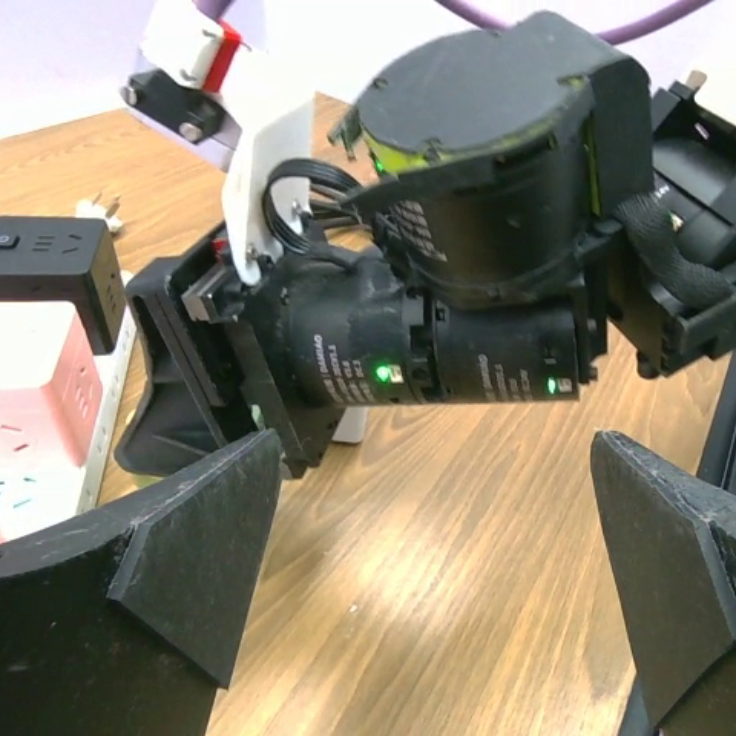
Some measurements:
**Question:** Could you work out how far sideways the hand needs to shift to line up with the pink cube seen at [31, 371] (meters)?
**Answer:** For the pink cube seen at [31, 371]: 0.183 m to the left.

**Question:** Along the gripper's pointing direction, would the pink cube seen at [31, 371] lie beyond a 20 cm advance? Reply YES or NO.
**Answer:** NO

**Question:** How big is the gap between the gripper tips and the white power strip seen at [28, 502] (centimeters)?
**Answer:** 24.1 cm, roughly.

